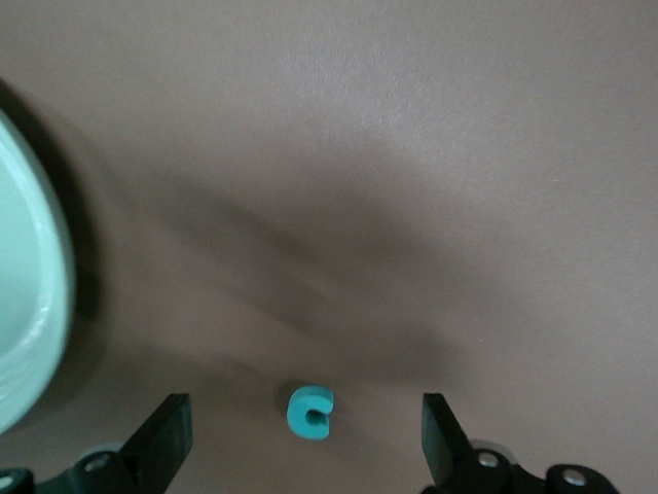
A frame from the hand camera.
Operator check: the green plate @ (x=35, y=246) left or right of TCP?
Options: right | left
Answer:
left
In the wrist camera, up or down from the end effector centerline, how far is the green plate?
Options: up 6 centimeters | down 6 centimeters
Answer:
up 6 centimeters
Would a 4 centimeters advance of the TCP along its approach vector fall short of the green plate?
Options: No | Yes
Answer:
No
